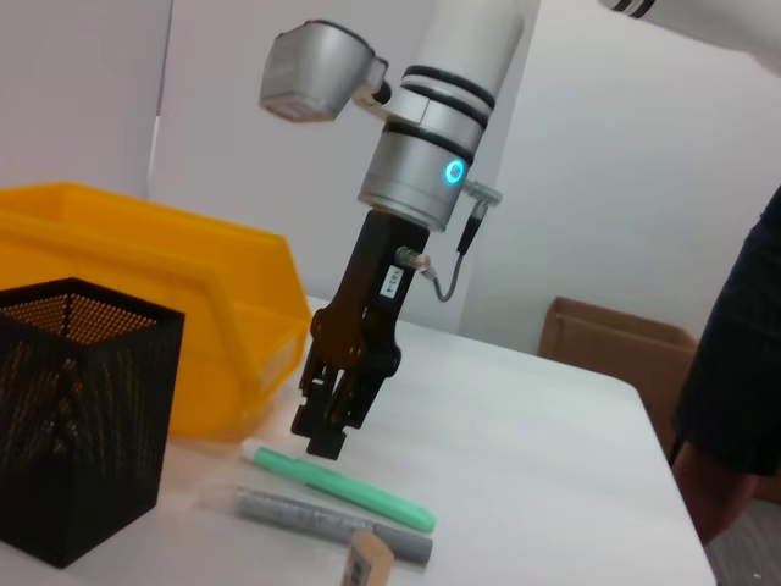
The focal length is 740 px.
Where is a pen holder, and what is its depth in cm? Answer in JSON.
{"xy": [88, 350], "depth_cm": 30.7}
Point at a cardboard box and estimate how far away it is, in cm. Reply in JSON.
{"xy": [647, 353], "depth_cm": 246.7}
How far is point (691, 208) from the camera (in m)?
2.684
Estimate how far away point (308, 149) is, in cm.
86.2
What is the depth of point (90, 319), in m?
0.390
